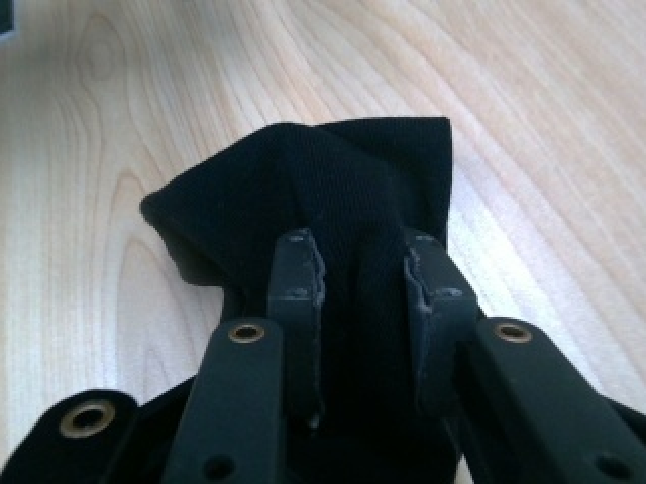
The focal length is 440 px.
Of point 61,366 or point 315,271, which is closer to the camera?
point 315,271

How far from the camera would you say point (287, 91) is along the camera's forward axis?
0.529 feet

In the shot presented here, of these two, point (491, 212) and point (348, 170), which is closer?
point (348, 170)

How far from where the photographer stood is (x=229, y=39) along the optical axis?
178 millimetres

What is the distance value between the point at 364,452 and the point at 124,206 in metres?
0.117

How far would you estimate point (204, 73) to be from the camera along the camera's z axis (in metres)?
0.172

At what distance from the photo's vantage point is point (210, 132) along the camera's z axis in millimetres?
159

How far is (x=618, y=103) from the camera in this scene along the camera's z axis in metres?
0.137

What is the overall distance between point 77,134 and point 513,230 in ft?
0.531

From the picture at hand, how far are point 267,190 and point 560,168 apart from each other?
0.299 feet

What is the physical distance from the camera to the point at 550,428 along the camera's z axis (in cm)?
5.0

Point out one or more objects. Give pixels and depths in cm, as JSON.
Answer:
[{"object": "black cloth", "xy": [336, 192], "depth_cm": 8.7}]

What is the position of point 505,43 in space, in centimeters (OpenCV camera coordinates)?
(6.4, -7.0, 15.4)

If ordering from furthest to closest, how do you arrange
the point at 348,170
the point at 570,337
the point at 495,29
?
the point at 495,29, the point at 570,337, the point at 348,170

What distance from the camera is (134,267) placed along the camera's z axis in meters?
0.141

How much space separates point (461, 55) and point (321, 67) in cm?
5.0

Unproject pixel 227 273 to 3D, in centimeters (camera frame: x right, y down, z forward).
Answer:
(-2.2, 0.7, 10.2)

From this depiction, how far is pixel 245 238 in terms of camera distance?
3.83 inches
